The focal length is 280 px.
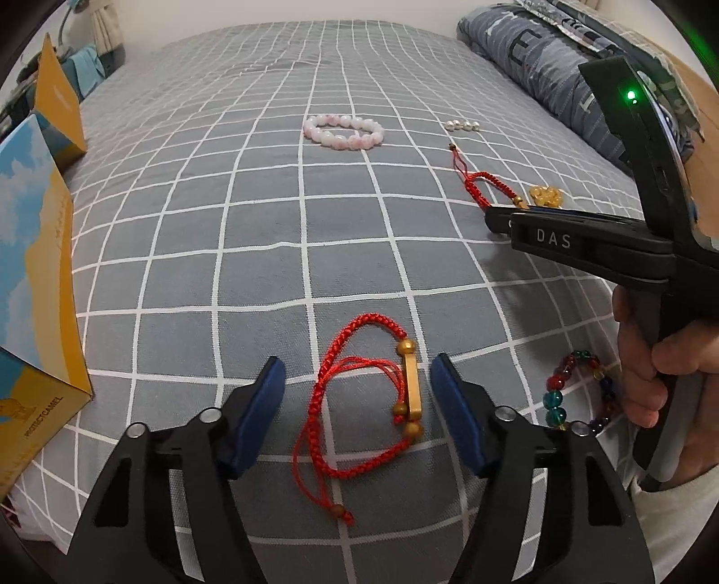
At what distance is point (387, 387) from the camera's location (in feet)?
0.371

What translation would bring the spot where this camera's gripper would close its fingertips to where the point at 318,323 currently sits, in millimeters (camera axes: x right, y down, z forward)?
(-18, -22, -4)

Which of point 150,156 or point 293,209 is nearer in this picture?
point 293,209

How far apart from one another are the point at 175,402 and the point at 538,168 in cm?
37.8

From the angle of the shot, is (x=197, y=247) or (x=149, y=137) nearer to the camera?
(x=197, y=247)

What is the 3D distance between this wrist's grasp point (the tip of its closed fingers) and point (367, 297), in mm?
35

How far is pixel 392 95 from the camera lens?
31.2cm

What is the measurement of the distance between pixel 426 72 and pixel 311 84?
329mm

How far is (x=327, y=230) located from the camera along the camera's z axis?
0.155m

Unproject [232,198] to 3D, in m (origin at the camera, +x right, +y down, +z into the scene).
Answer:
(-0.083, -0.064, 0.162)

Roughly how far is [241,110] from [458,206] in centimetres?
26.8

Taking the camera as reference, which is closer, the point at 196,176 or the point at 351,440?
the point at 351,440

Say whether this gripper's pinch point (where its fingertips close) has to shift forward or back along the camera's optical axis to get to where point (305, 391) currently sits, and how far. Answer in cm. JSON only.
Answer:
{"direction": "back", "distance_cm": 2.1}

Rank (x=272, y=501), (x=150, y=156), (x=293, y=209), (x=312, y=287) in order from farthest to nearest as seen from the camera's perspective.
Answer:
(x=150, y=156) > (x=293, y=209) > (x=312, y=287) > (x=272, y=501)

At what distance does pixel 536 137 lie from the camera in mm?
313

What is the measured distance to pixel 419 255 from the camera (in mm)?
152

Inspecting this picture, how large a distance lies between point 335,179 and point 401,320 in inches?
4.33

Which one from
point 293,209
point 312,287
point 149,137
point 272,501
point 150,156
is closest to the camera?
point 272,501

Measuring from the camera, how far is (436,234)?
16.3 cm

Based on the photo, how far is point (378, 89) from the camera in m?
0.324

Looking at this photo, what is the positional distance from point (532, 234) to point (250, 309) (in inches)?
5.53

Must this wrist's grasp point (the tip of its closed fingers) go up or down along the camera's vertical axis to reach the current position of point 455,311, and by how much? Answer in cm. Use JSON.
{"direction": "up", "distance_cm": 2.7}

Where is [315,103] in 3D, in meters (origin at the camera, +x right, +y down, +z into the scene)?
(-0.049, -0.223, 0.264)

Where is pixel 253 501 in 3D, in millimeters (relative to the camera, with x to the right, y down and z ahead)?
(-41, 82, 81)

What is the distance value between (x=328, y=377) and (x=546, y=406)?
0.113 metres

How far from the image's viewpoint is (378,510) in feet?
0.276

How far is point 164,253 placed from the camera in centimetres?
13.7
